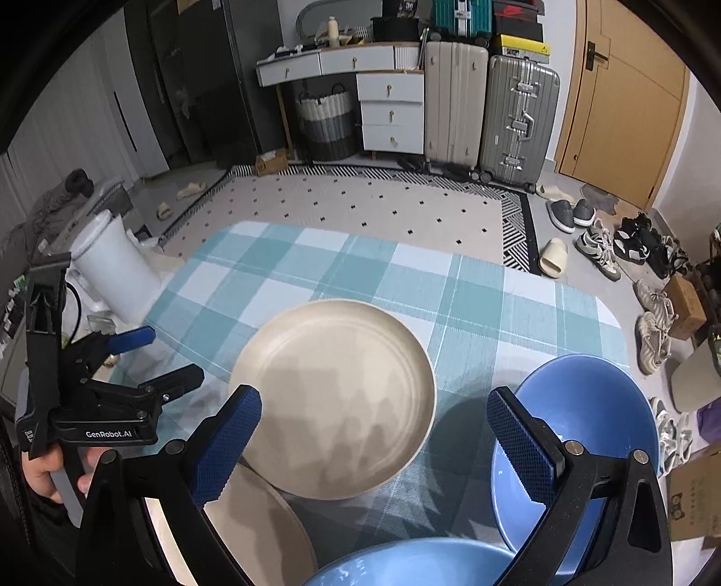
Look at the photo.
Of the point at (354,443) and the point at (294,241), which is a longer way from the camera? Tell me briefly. the point at (294,241)
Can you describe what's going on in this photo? A table with a checked cloth holds plates and bowls, with dark gripper jaws reaching in from the bottom and a hand holding another gripper device at the left. Behind it is a lived-in room with a patterned rug, a white desk with drawers, stacked suitcases and a lot of shoes near a door.
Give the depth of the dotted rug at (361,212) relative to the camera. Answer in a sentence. I'd estimate 52.0 in.
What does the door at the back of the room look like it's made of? It looks like it's made of light brown wood, with a dark handle.
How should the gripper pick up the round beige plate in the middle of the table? Grip it gently by the raised rim and keep it level while lifting, so it doesn't slip or knock into the nearby dishes.
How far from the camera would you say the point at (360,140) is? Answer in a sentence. The depth is 66.3 in.
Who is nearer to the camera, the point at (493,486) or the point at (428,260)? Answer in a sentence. Pretty sure it's the point at (493,486).
